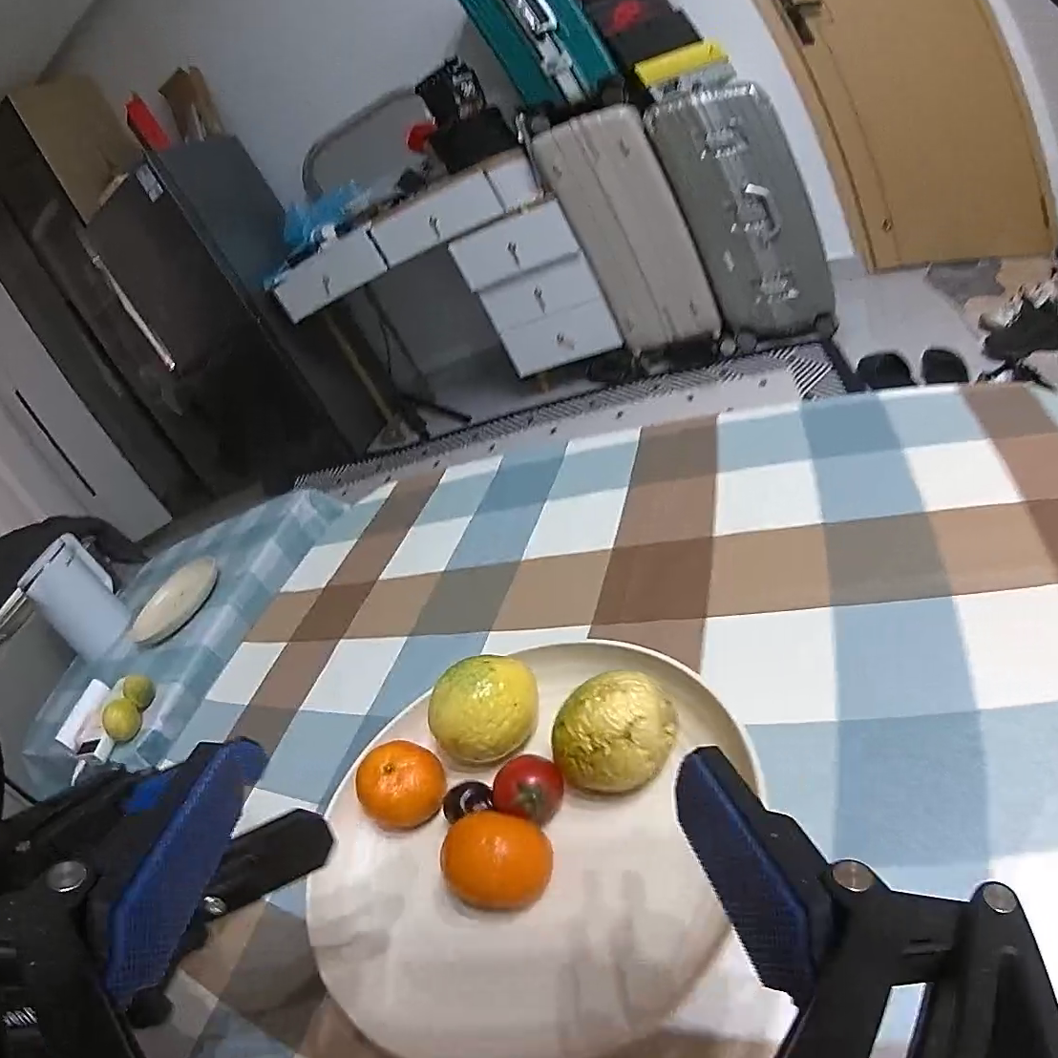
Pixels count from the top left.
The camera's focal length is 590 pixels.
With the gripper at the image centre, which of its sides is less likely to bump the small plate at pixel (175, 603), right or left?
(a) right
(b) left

(a) right

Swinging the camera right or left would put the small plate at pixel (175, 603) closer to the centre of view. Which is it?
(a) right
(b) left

(b) left

